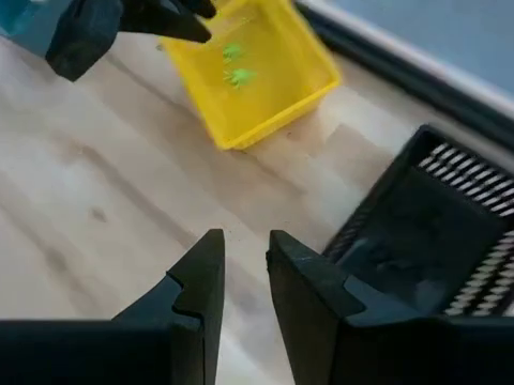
Question: How close are the fingertips to the black bin at (437, 235), distance-wise? Give it in cm. Leave out the unit.
Answer: 24.4

